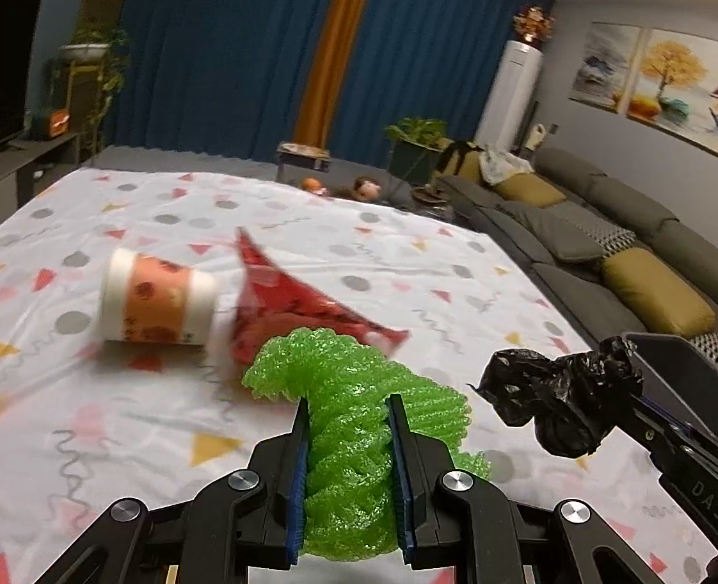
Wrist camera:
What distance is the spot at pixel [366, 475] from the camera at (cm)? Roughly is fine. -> The spot at pixel [366, 475] sits about 9 centimeters away.
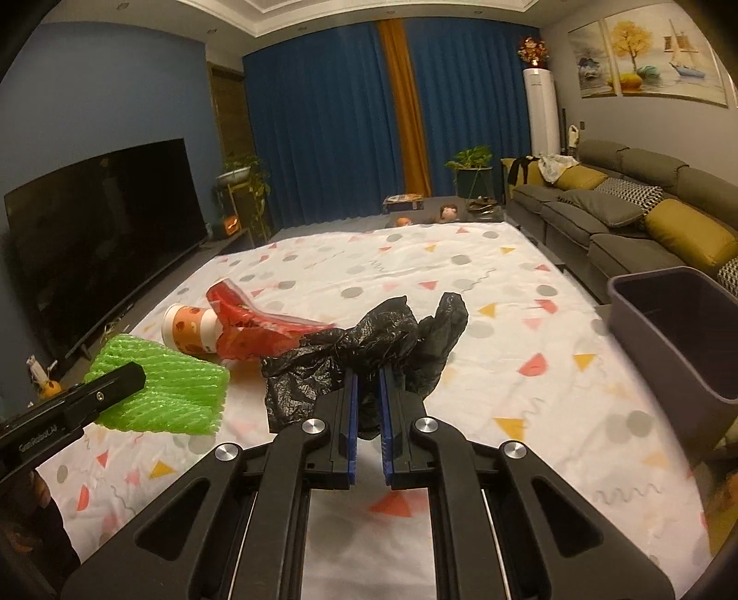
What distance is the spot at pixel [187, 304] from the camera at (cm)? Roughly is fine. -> The spot at pixel [187, 304] sits about 48 centimeters away.
